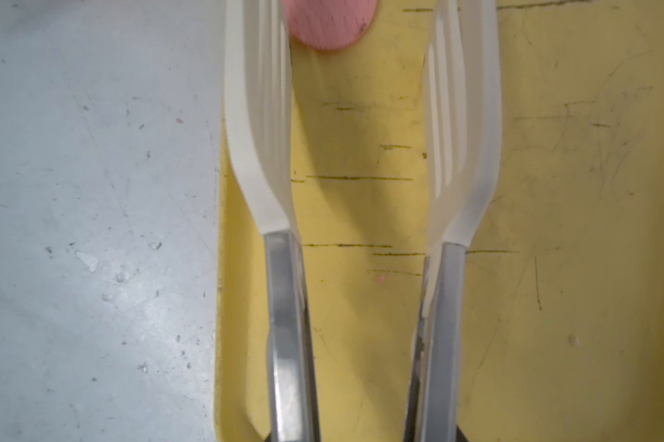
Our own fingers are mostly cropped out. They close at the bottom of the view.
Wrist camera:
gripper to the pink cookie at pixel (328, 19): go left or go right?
left
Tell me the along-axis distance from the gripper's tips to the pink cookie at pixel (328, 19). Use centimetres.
8.8 centimetres
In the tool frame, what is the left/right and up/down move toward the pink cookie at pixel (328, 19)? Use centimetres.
1.6 centimetres left, 11.5 centimetres up
